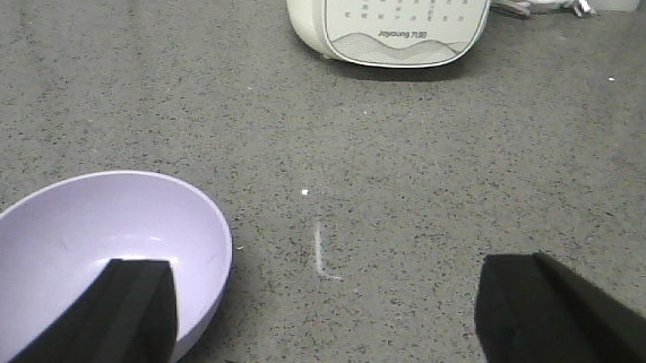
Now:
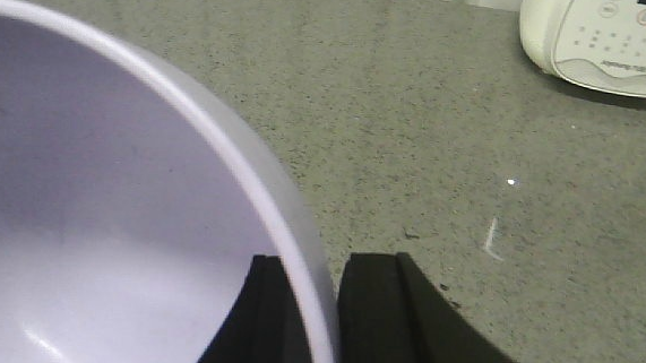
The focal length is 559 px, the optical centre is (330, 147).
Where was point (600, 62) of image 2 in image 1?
[377, 34]
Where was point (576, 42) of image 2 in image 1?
[347, 14]
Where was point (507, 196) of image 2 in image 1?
[302, 211]
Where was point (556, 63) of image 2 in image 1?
[332, 43]
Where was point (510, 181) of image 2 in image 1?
[304, 191]
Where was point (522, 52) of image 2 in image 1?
[297, 38]
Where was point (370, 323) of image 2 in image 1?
on the gripper
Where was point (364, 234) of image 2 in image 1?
hidden
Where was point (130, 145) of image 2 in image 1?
out of view
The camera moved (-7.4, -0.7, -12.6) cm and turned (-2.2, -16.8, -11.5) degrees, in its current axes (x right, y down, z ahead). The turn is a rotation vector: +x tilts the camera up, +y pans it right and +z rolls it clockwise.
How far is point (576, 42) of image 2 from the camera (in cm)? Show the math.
Same point in image 1: (347, 14)
Lens distortion: small
Without the rotation = (347, 14) rotated by (2.2, 16.8, 11.5) degrees = (549, 6)
Disparity in y = 6 - 42 = -36 px
Pixels from centre = 6 - 147 = -141 px
Depth = (focal length · move down - pixels from centre · move ahead) / disparity = (559 · (-0.7) - (-141) · (-12.6)) / (-36) = (-391.3 - 1776.6) / (-36) = -2167.9 / (-36) = 60.2 cm
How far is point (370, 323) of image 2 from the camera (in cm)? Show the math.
Same point in image 1: it moves with the camera, so can't triangulate
Depth by eye ≈ 9.3 cm
